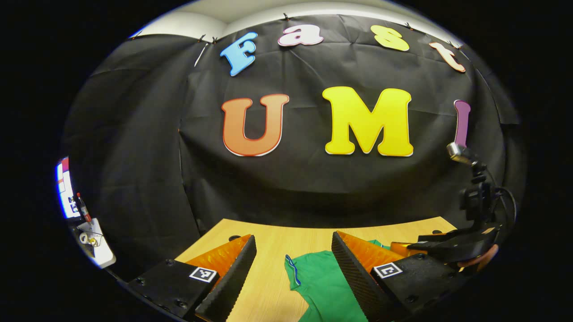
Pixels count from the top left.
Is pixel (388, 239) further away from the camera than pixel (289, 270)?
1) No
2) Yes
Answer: 2
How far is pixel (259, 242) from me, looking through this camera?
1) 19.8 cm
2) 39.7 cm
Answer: 2
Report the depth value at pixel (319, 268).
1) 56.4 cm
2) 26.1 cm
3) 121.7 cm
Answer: 2
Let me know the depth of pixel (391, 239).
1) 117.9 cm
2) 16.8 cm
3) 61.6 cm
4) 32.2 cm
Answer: 4
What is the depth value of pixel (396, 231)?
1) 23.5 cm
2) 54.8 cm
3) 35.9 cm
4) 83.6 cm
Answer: 3
